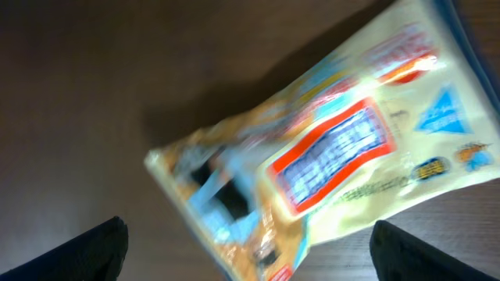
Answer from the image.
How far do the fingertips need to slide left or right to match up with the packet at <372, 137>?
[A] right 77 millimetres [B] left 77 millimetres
A

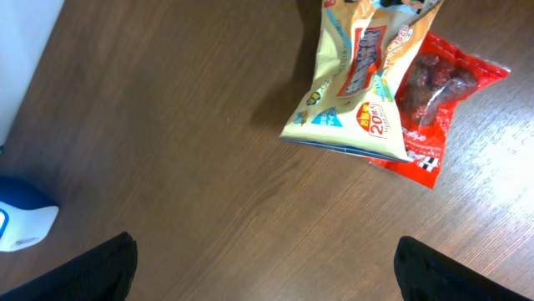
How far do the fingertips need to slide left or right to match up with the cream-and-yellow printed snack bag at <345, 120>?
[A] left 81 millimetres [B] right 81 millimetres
B

